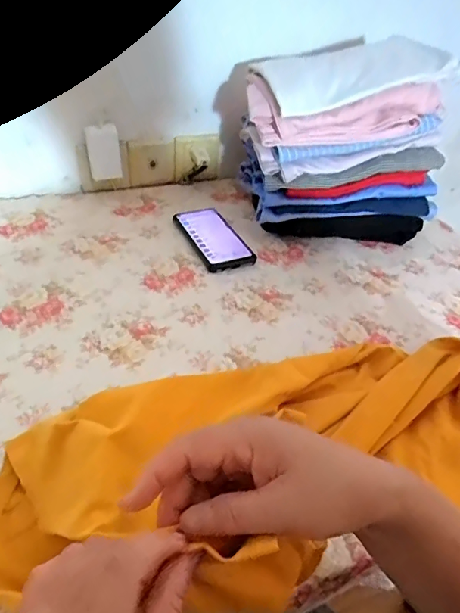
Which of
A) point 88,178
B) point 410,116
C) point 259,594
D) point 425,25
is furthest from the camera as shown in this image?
point 425,25

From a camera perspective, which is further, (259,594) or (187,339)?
(187,339)

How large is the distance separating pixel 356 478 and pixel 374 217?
1.734ft

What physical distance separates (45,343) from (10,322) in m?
0.058

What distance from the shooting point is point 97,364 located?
0.498 metres

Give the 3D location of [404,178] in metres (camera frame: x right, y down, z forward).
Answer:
(0.265, -0.195, 0.679)

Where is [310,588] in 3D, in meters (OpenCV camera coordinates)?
(0.064, 0.222, 0.353)

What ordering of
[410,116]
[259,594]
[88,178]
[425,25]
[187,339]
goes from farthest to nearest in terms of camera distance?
[425,25] > [88,178] > [410,116] > [187,339] > [259,594]

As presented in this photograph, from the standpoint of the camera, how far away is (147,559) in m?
0.223

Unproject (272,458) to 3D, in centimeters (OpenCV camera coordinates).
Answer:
(2.5, 8.8, 25.9)

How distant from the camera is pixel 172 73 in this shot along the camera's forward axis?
771 millimetres

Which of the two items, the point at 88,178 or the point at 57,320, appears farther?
the point at 88,178

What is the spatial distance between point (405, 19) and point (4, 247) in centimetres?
113.5

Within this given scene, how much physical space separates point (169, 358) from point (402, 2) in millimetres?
1127

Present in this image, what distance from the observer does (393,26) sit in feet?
3.956

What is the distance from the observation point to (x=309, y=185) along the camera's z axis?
2.158ft

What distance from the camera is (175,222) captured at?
0.718m

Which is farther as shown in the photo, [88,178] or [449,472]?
[88,178]

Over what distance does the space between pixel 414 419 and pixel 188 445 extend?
10.94 inches

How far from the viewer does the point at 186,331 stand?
1.792 feet

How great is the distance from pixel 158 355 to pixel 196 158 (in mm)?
434

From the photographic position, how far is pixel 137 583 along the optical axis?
21.3cm

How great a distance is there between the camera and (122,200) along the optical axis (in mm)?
782
